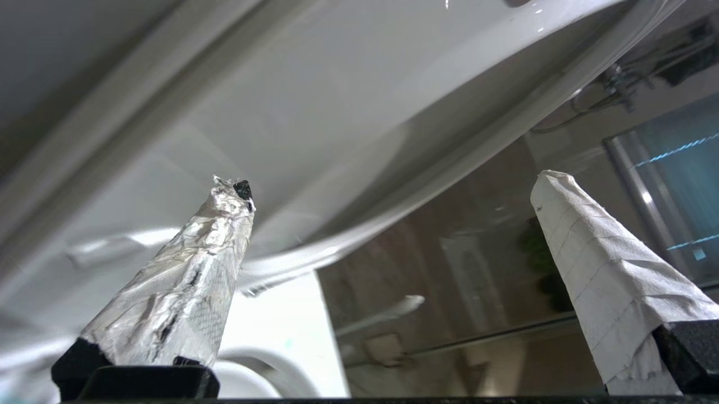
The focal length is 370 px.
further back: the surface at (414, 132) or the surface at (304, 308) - The surface at (304, 308)
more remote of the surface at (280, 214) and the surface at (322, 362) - The surface at (322, 362)
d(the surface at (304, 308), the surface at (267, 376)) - 98 millimetres
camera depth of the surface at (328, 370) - 500 millimetres
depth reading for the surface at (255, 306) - 445 millimetres
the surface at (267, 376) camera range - 479 millimetres
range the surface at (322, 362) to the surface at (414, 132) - 346 millimetres
